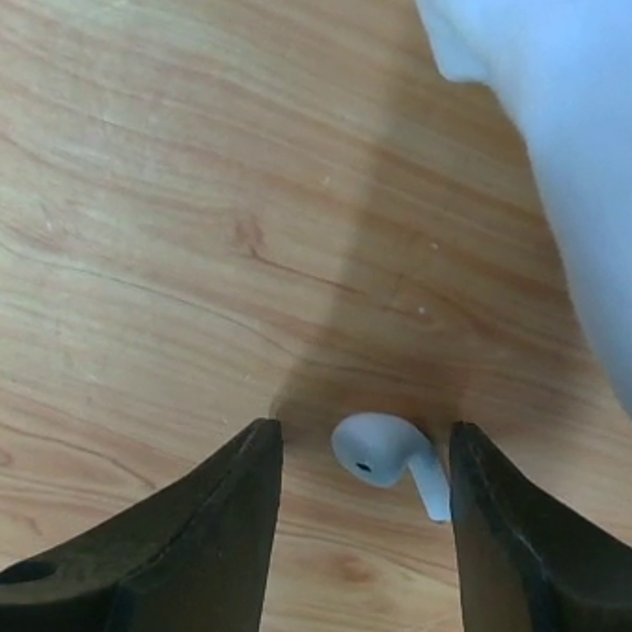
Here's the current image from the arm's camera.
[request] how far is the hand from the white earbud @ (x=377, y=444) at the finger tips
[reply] 0.3 cm
